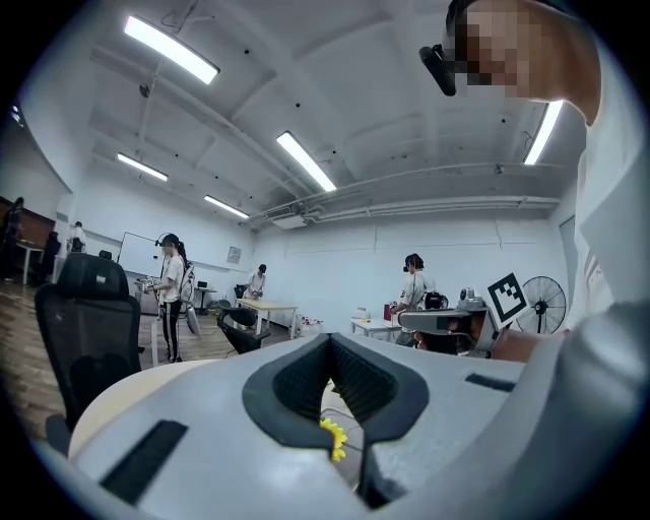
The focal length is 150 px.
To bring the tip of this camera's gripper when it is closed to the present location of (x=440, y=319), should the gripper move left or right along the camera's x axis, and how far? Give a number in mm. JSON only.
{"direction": "right", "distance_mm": 159}

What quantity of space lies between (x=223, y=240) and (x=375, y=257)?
15.764 feet

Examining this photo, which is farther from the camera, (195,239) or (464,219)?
(195,239)

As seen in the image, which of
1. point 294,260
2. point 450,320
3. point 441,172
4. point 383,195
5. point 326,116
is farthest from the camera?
point 294,260

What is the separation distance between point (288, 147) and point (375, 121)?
155.7 cm

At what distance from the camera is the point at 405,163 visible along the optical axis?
2.727 meters

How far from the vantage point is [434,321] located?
0.195 meters

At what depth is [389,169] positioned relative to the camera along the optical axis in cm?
296.9

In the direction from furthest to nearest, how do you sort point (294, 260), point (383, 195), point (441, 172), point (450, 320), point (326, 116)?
point (294, 260) > point (383, 195) > point (441, 172) > point (326, 116) > point (450, 320)

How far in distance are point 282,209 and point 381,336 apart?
3716 millimetres

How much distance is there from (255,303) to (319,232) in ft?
7.975

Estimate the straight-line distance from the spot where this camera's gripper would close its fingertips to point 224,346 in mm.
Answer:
3150

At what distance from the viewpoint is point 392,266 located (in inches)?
118.60

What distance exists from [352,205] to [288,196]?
177.8 centimetres

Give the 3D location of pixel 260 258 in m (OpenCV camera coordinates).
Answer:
(-2.374, 0.001, 5.215)

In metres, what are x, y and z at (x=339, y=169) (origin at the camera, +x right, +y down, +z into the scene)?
(0.274, -1.976, 3.110)

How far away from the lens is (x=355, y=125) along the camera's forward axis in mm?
2091

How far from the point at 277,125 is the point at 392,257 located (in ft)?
10.909

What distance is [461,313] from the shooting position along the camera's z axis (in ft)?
0.573

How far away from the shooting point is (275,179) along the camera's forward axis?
300.1 centimetres

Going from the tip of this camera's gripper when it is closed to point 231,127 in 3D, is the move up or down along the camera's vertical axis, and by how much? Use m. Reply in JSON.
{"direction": "up", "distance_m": 2.203}

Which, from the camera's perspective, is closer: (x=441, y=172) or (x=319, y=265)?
(x=441, y=172)

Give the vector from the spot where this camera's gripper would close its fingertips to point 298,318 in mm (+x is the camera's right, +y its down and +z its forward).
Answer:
(-723, 1420, 3482)

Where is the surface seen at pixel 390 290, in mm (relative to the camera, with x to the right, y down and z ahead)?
(1265, 653, 2918)

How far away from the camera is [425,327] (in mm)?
204

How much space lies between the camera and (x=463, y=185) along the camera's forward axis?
8.238 feet

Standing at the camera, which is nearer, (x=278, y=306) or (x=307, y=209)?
(x=278, y=306)
